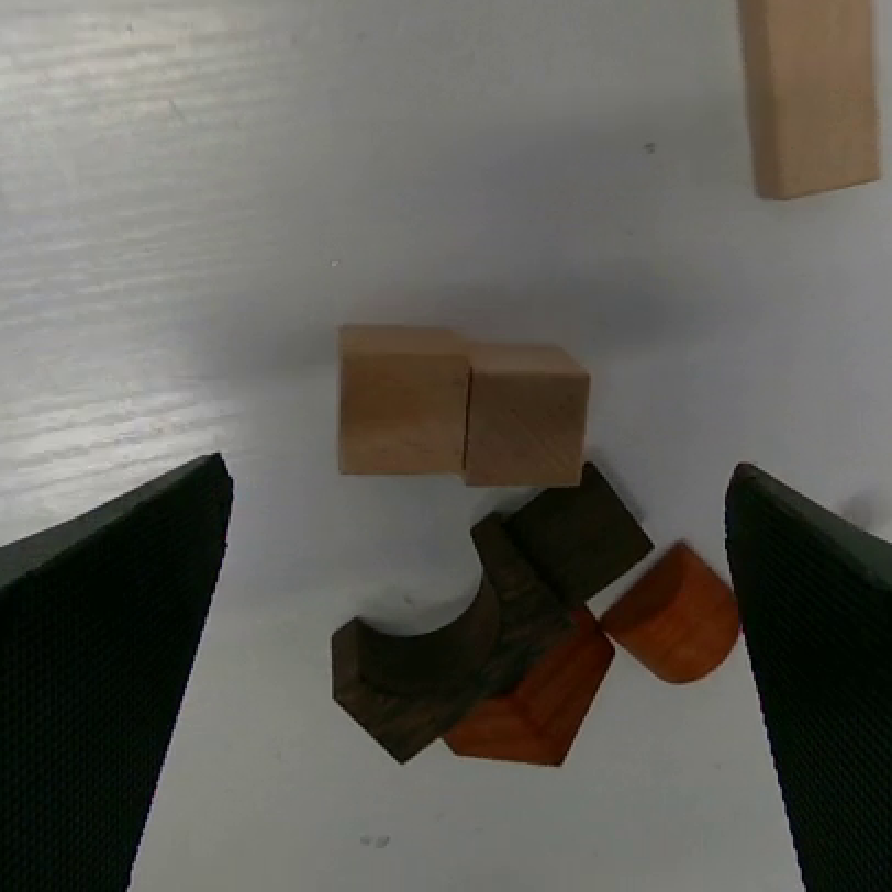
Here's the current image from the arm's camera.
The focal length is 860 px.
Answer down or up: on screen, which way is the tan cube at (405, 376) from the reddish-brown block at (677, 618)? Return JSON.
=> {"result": "up"}
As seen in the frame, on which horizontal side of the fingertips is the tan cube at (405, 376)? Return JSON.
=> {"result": "left"}
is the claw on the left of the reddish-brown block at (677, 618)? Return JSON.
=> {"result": true}
